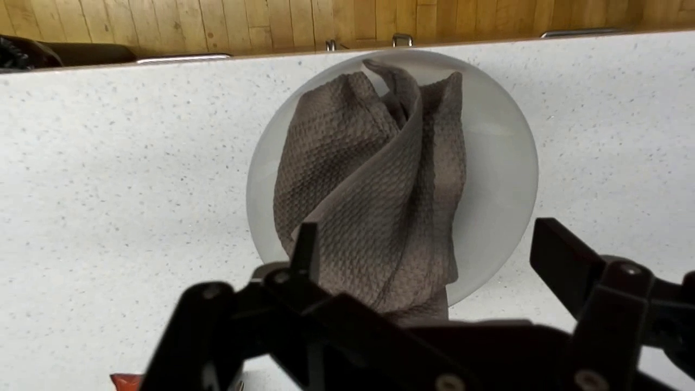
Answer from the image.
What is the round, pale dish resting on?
It is resting on a white speckled countertop.
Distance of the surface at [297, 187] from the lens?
25.2 centimetres
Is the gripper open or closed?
Open
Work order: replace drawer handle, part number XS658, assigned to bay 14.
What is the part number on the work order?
XS658
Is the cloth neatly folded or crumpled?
Crumpled
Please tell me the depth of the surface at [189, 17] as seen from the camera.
100.3 centimetres
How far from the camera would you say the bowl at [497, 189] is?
30.3 centimetres
